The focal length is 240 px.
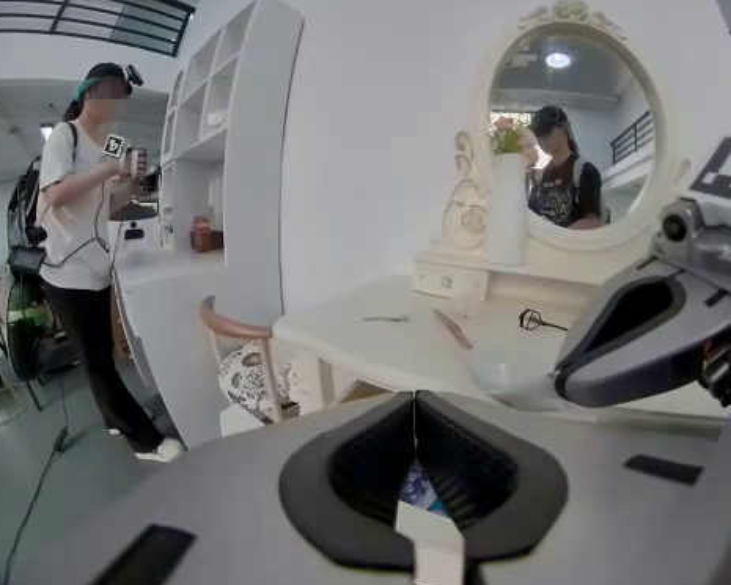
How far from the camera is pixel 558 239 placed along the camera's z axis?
42.8 centimetres

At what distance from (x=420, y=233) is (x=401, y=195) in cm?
12.7

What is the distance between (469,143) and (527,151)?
0.547ft

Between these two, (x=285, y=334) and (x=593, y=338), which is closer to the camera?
(x=593, y=338)

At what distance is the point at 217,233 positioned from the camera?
1115 millimetres

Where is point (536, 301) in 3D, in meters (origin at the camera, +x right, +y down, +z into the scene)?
(0.407, 0.025, 0.473)

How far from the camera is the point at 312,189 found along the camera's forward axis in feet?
2.803

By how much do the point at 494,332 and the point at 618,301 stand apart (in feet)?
0.867

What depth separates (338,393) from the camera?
420 mm

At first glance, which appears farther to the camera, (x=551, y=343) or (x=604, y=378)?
(x=551, y=343)

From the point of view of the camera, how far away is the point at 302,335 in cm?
35.2

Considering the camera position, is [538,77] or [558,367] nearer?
[558,367]

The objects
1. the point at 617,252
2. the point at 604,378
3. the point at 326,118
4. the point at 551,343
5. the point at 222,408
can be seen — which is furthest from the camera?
the point at 222,408

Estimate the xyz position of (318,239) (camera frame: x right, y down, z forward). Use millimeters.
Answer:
(-180, -196, 887)

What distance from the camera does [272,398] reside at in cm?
62.3

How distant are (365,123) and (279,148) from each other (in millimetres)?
422

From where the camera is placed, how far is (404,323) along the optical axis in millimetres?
383

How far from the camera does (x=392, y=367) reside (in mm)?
272

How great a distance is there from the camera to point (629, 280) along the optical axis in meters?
0.090

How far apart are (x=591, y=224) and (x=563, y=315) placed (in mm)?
254

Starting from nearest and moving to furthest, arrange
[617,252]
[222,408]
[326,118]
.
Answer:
[617,252]
[326,118]
[222,408]

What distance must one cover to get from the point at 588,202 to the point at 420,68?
61.1 cm

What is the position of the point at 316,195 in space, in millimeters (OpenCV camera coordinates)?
(-188, -354, 848)
